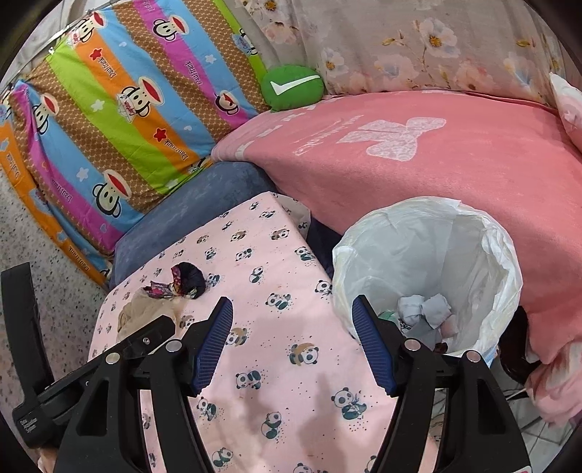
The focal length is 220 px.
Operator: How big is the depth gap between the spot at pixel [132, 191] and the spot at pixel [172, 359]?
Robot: around 0.775 m
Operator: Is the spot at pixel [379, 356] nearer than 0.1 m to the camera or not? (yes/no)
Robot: yes
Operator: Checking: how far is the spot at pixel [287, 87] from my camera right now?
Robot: around 1.019 m
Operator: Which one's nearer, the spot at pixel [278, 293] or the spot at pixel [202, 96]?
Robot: the spot at pixel [278, 293]
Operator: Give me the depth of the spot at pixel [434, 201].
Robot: around 0.290 m
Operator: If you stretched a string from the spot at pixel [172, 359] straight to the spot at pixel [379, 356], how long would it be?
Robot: around 0.081 m
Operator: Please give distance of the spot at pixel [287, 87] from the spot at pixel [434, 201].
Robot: around 1.106 m
